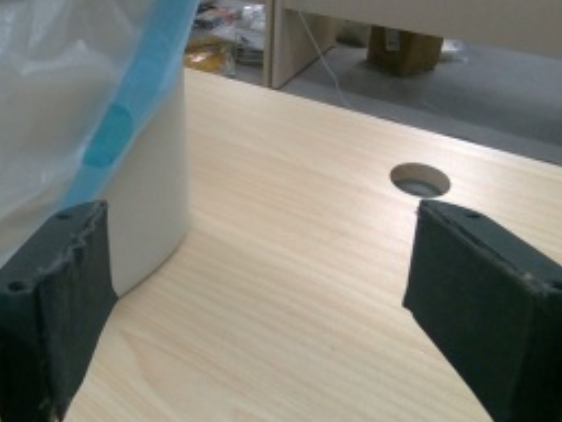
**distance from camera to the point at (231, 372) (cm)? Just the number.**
27.8

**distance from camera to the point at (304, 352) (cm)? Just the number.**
29.2

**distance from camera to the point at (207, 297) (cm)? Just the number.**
31.6

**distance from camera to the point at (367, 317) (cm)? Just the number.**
31.5

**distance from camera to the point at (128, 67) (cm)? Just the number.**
21.1

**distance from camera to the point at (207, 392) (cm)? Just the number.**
26.7

